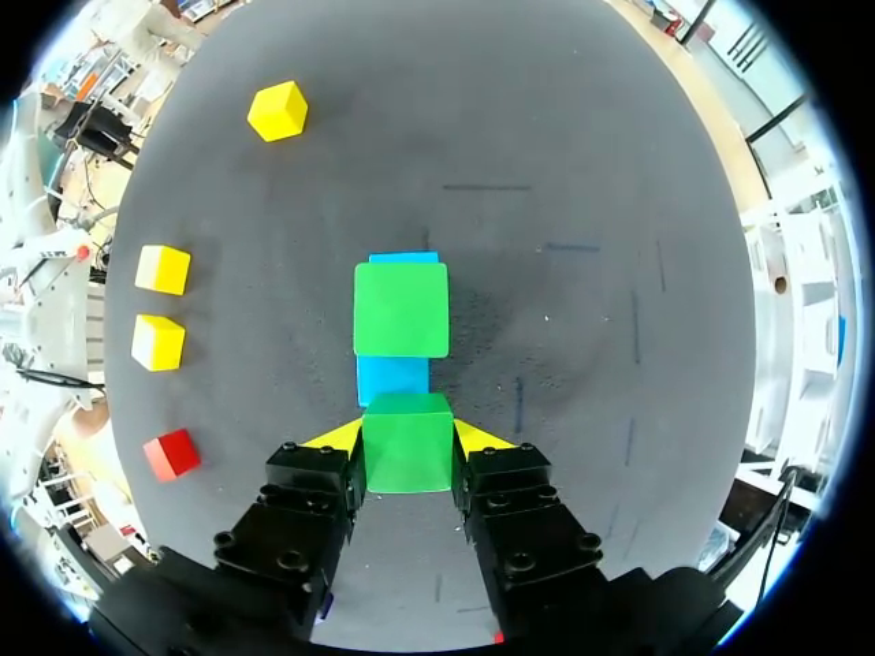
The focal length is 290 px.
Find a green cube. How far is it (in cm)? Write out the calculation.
Pixel: (402, 299)
Endpoints: (354, 310), (447, 310)
Span in pixels = 447 - 354 = 93 px
Actual span: about 2.9 cm
Depth = focal length * actual span / span in pixels = 290 * 2.9 / 93 = 9.0 cm
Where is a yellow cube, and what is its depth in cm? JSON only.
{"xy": [278, 112], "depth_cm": 13.3}
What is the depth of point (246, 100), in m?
0.17
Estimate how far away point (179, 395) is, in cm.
15.2
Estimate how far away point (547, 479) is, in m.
0.06
